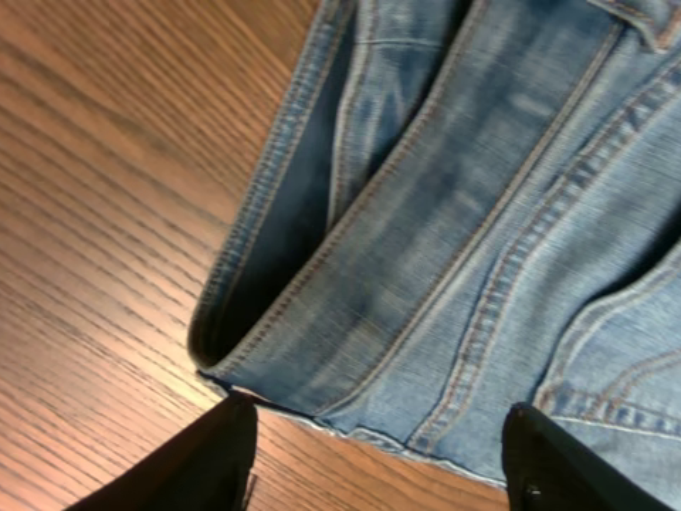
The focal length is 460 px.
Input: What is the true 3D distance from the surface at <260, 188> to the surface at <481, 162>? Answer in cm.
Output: Approx. 8.0 cm
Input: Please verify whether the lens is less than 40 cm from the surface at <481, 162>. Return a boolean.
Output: True
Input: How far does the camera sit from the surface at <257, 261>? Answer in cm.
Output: Approx. 17.8 cm
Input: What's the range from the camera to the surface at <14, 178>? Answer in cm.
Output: Approx. 17.3 cm
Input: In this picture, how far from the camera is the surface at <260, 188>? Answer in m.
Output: Approx. 0.173 m
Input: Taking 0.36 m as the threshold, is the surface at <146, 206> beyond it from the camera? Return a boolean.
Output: False
